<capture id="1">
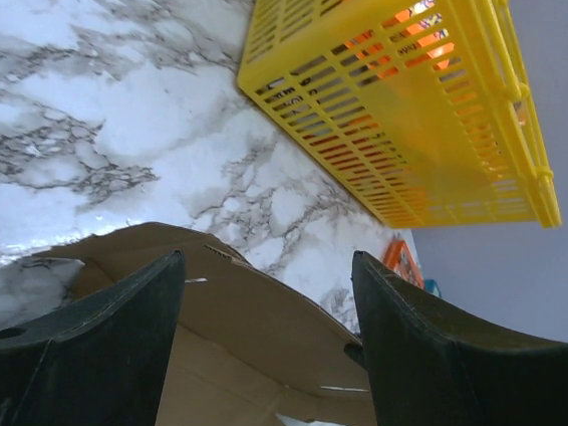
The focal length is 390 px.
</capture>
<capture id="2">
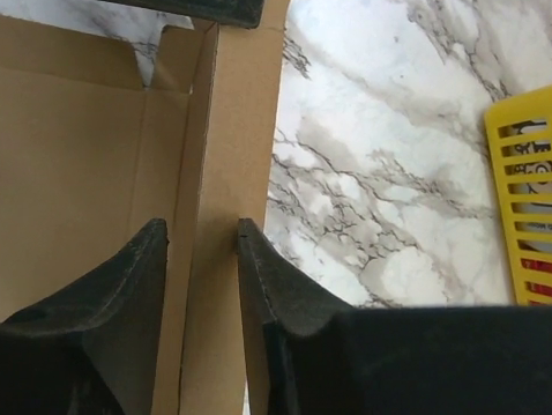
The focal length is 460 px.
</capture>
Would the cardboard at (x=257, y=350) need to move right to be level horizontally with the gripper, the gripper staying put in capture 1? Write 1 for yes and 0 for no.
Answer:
1
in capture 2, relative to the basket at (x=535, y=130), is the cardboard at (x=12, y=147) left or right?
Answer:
Left
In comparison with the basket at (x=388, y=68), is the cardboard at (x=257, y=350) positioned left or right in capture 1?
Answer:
Left
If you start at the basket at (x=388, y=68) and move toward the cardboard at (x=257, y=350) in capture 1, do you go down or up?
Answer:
Down
